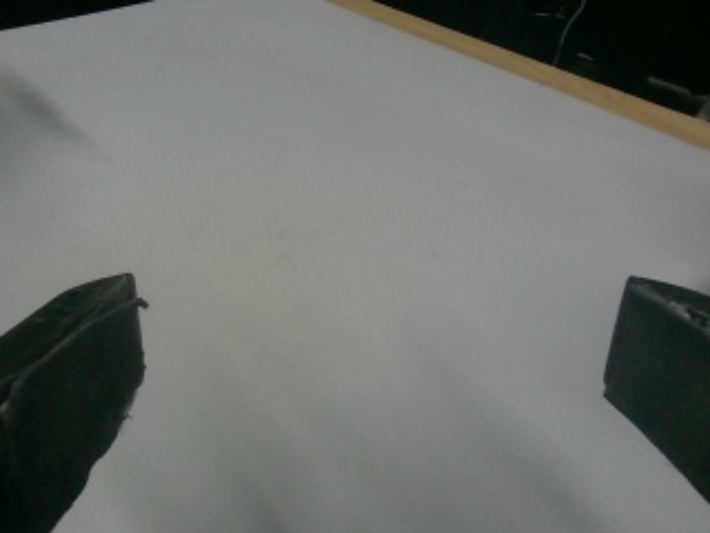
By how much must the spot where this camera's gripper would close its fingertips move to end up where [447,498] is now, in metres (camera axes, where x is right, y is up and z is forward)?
(0.032, -0.079, 0.067)

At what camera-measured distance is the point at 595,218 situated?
0.31 meters

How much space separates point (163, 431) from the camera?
0.612 feet

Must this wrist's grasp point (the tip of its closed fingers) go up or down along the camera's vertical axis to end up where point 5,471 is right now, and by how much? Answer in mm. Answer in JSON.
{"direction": "down", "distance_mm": 18}

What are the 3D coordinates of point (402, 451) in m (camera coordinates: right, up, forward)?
(0.018, -0.073, 0.190)

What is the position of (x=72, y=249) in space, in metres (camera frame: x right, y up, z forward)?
(-0.153, 0.009, 0.251)

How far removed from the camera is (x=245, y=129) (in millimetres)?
349

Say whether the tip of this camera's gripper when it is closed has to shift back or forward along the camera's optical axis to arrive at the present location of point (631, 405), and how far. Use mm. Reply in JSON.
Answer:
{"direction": "back", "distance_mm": 26}

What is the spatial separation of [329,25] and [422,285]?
36.8 cm

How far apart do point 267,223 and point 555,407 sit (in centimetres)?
17.5

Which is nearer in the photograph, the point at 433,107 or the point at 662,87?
the point at 433,107

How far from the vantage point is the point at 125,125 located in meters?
0.34

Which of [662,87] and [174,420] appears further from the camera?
[662,87]

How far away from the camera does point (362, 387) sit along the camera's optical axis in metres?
0.21

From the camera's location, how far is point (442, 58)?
1.517ft

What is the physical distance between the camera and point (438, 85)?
0.42 metres

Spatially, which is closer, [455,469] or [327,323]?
[455,469]

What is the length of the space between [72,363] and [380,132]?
1.058 feet

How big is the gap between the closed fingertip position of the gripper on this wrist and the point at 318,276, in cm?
14.1

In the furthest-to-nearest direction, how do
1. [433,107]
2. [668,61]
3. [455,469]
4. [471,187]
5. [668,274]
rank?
[668,61]
[433,107]
[471,187]
[668,274]
[455,469]

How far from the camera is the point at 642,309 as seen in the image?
0.08 metres

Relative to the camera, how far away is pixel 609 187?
331mm

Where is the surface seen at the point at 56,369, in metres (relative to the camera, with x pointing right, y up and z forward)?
(-0.040, -0.014, 0.061)

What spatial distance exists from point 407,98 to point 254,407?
295 mm

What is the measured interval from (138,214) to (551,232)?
0.801 ft

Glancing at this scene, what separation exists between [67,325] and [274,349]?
0.509 ft

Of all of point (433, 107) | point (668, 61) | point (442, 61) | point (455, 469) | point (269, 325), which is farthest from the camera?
point (668, 61)
